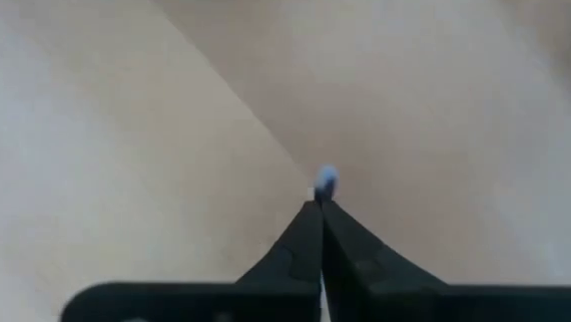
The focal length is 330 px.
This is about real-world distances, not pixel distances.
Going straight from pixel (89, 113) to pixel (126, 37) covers 1.6 inches.
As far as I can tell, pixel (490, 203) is 5.3 inches from the camera.
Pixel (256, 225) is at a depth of 5.9 inches.
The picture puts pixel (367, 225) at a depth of 5.6 inches.
